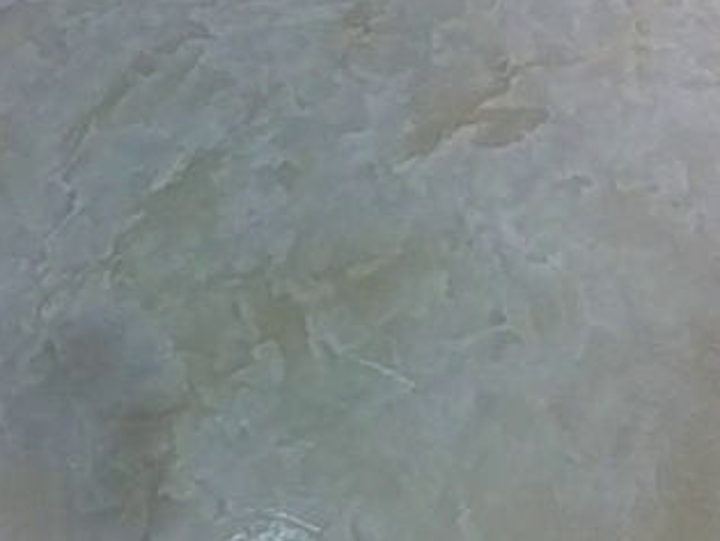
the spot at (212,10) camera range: 0.288 metres
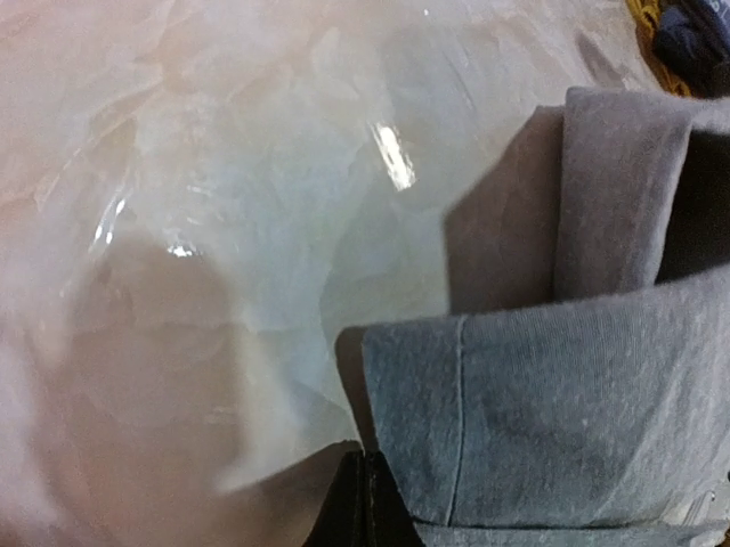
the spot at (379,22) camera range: 0.116 metres
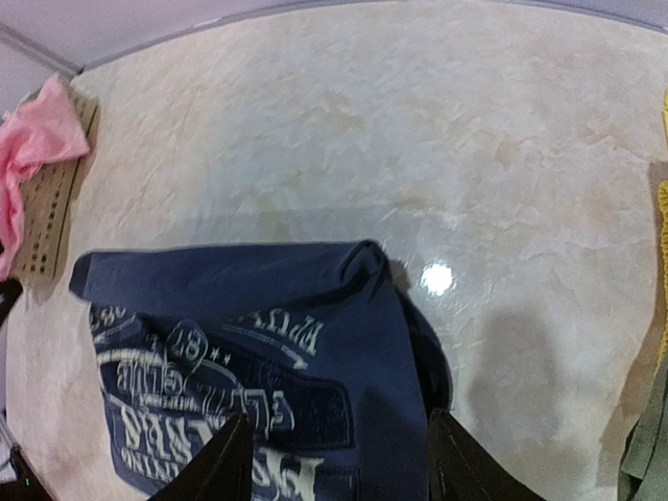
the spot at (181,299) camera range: 0.204 metres
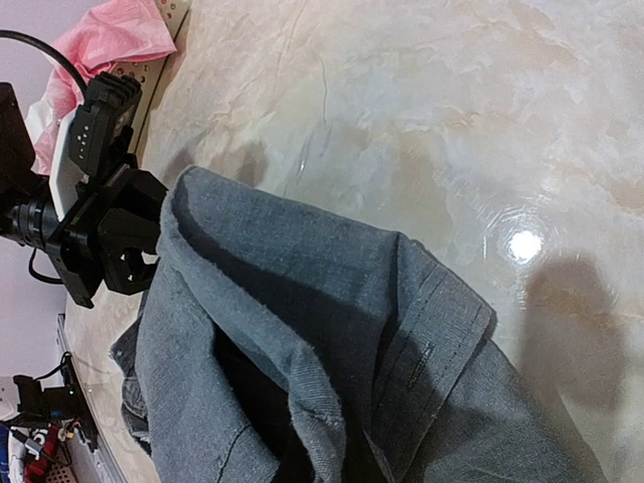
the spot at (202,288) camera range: 0.118 metres
